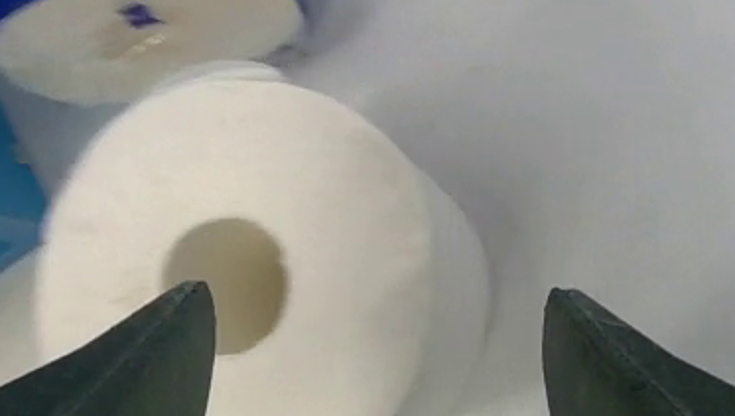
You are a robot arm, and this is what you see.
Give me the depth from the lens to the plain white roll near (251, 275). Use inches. about 8.9 inches
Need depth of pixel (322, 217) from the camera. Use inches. about 8.4 inches
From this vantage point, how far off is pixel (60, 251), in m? about 0.231 meters
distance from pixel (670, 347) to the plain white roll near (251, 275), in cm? about 14.7 centimeters
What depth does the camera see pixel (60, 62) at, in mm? about 286 millimeters
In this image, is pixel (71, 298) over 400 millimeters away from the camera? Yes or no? no
